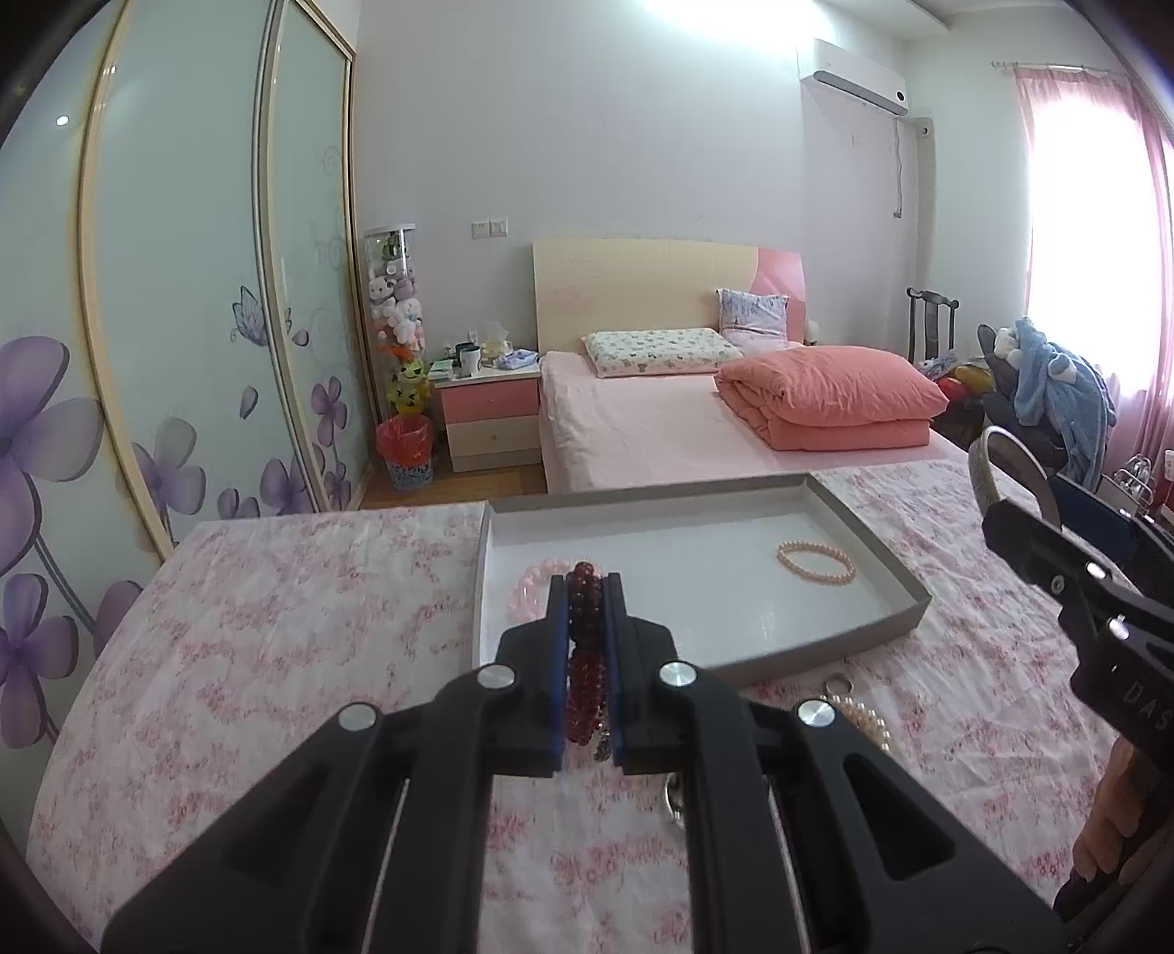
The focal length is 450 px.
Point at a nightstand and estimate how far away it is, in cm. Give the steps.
Pixel: (491, 409)
Edges: (487, 368), (497, 466)
Apparent span = √((497 − 487)² + (466 − 368)²) = 99 px
Physical span ≈ 45.8 cm
Depth = focal length × physical span ÷ apparent span = 450 × 45.8 ÷ 99 = 208.2 cm
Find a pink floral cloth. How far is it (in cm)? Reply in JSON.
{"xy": [271, 624], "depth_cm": 29.4}
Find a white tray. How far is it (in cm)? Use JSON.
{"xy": [690, 551], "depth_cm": 37.9}
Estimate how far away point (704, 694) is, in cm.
6.6
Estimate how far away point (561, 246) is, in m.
1.943
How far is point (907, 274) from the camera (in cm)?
227.5
